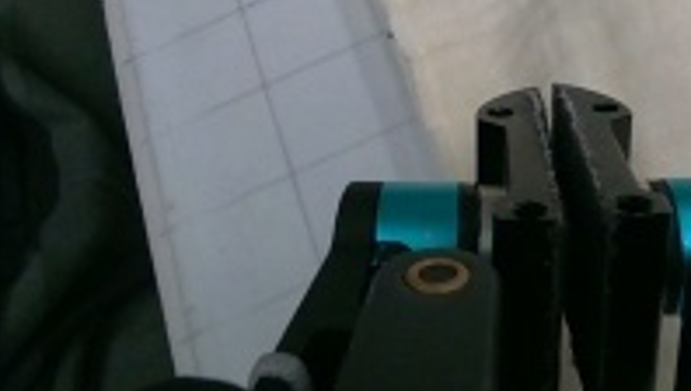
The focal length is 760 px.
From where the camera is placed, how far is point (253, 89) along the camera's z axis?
0.143 metres

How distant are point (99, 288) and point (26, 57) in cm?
9.0

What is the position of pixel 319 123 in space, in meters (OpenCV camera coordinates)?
(-0.004, -0.013, 0.135)

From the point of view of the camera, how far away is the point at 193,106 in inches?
5.73

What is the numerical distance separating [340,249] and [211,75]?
2.90 inches

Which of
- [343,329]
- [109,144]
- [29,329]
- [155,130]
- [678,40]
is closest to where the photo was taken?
[343,329]

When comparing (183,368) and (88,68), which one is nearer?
(183,368)

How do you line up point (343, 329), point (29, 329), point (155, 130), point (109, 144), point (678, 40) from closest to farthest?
point (343, 329) < point (678, 40) < point (155, 130) < point (29, 329) < point (109, 144)

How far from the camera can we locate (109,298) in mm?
265

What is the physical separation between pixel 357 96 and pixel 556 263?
6.7cm

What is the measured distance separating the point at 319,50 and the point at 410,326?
0.284ft

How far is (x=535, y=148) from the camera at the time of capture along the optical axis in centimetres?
8.8

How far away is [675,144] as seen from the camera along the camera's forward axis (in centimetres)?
11.2

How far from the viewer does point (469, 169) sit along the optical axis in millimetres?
108

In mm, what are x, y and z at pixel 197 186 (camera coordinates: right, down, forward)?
(-25, -2, 138)

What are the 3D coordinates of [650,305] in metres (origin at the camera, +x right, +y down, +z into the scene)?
(0.031, 0.011, 0.075)

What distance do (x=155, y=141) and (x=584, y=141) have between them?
0.086 meters

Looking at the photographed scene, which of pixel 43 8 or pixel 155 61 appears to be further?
pixel 43 8

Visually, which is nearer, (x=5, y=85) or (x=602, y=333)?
(x=602, y=333)

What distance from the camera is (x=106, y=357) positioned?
0.254 m

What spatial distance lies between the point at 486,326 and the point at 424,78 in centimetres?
7.6

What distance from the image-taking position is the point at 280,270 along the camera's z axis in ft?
0.416

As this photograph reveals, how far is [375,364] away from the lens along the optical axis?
60 mm
